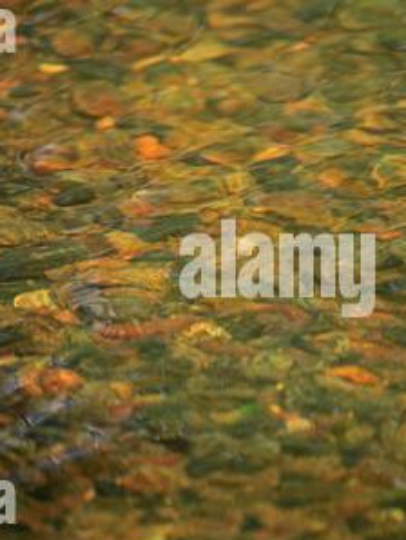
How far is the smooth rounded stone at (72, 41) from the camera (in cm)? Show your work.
Edge pixels: (50, 43), (94, 43)
Real size ≈ 16.0 cm
Apparent size = 94 - 50 = 44 px
Focal length ≈ 1070 px
Depth = focal length × real size / apparent size = 1070 × 16.0 / 44 = 389.1 cm
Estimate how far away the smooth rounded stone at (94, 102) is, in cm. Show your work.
Edge pixels: (72, 100), (123, 100)
Real size ≈ 17.6 cm
Apparent size = 123 - 72 = 51 px
Depth = focal length × real size / apparent size = 1070 × 17.6 / 51 = 369.3 cm
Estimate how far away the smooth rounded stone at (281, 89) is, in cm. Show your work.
Edge pixels: (249, 87), (307, 87)
Real size ≈ 19.8 cm
Apparent size = 307 - 249 = 58 px
Depth = focal length × real size / apparent size = 1070 × 19.8 / 58 = 365.3 cm
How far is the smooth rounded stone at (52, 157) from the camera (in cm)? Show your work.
Edge pixels: (26, 162), (78, 154)
Real size ≈ 16.8 cm
Apparent size = √((78 - 26)² + (162 - 154)²) = 53 px
Depth = focal length × real size / apparent size = 1070 × 16.8 / 53 = 339.2 cm
